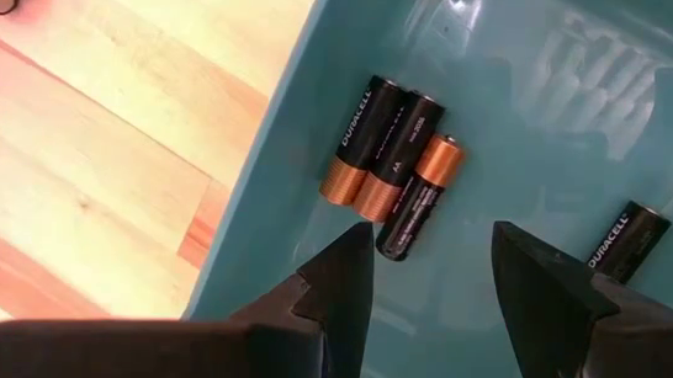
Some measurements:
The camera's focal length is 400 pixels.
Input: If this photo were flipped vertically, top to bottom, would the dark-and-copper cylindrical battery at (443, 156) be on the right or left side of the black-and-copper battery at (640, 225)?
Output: left
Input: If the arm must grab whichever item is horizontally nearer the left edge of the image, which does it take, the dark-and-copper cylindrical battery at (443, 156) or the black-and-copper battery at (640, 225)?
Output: the dark-and-copper cylindrical battery
